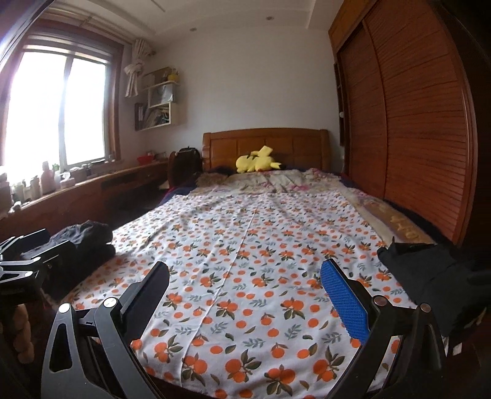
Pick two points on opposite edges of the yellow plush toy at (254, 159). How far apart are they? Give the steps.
Physical size ≈ 37.6 cm
Endpoints: (236, 163), (271, 157)
Apparent size = √((271 − 236)² + (163 − 157)²) = 36 px
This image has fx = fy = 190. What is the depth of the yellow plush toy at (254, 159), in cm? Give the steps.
Distance from the camera = focal length × physical size / apparent size = 190 × 37.6 / 36 = 198.4 cm
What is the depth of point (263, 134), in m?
2.039
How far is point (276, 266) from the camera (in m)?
0.522
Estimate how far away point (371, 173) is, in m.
1.185
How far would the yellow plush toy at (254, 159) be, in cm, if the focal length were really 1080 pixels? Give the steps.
Distance from the camera = focal length × physical size / apparent size = 1080 × 37.6 / 36 = 1128.0 cm
